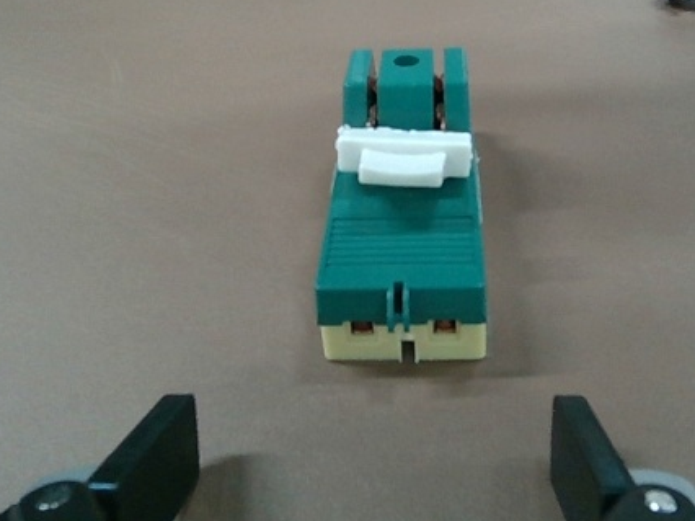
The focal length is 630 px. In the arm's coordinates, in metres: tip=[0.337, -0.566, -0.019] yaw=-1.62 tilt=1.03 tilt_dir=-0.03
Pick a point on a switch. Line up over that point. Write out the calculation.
Switch: pixel (400, 237)
Spot straight below the gripper: (374, 435)
Error right in the picture: about 0.008 m
Error up in the picture: about 0.033 m
Picture right, in the arm's axes = (cos(yaw), sin(yaw)) = (cos(-1.62), sin(-1.62)) = (-0.049, -0.999)
Picture up, in the arm's axes = (-sin(yaw), cos(yaw)) = (0.999, -0.049)
Move = error right * picture right + error up * picture up = 0.008 * (-0.049, -0.999) + 0.033 * (0.999, -0.049) = (0.033, -0.010) m
New position = tip + move = (0.337, -0.566) + (0.033, -0.010) = (0.370, -0.576) m
Distance to move = sqrt(0.033^2 + (-0.010)^2) = 0.034 m
Lined up already (within 0.02 m)? 0.034 >= 0.02, so no
